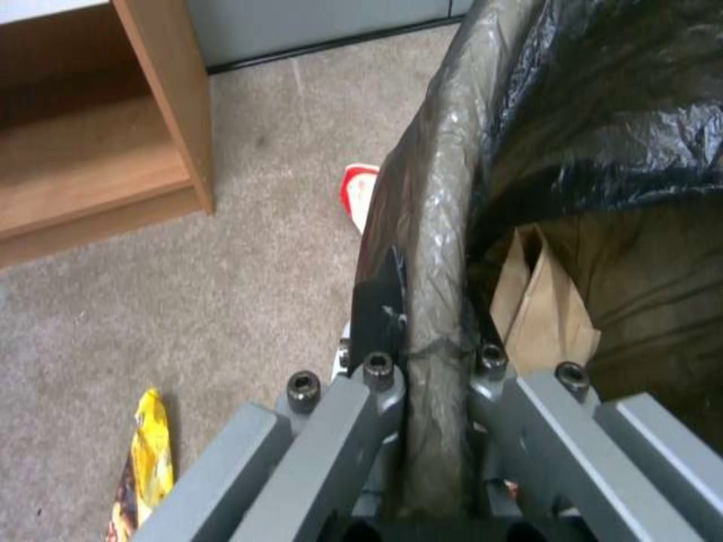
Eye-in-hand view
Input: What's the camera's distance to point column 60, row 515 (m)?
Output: Point column 60, row 515 sits about 0.441 meters away.
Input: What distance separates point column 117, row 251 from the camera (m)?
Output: Its depth is about 0.609 meters.
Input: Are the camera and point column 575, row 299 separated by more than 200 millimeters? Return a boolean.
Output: True
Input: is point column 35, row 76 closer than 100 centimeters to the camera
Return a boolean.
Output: True
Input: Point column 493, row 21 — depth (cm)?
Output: Looks like 11.2 centimeters.
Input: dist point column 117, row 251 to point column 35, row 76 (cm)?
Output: About 35.6 centimeters.
